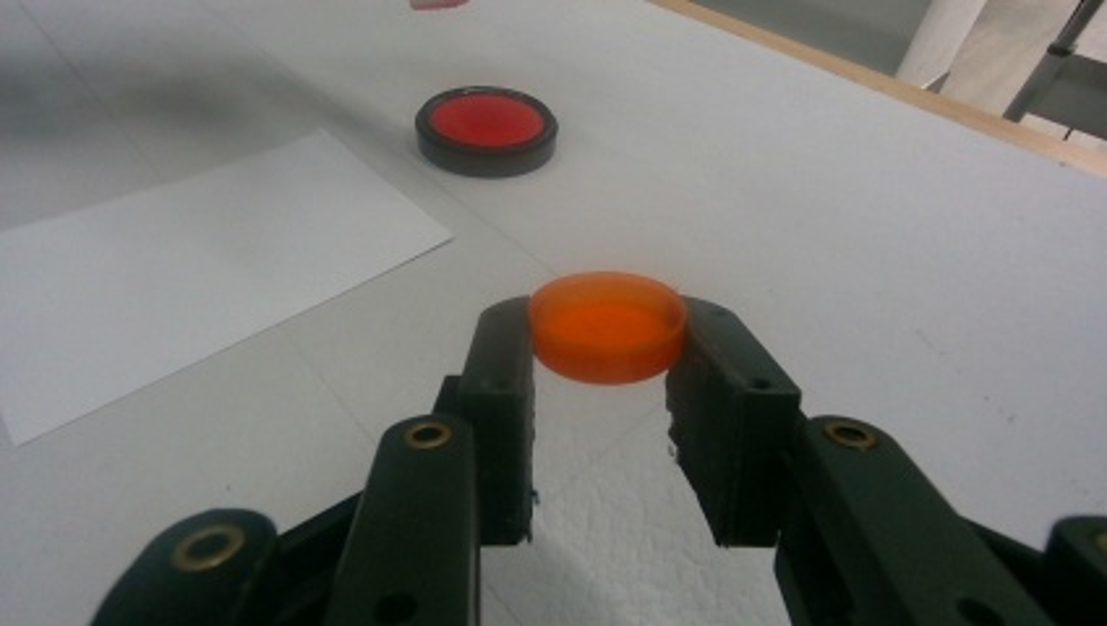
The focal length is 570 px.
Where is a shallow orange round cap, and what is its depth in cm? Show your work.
Position in the image: (607, 322)
Opposite edges: (531, 328), (687, 328)
Apparent span = 687 - 531 = 156 px
True span ≈ 2.3 cm
Distance = focal length * true span / apparent span = 570 * 2.3 / 156 = 8.4 cm
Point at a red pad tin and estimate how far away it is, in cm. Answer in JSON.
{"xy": [486, 126], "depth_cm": 27.1}
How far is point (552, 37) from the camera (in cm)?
38.9
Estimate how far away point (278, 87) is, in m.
0.305
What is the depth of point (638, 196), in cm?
26.0
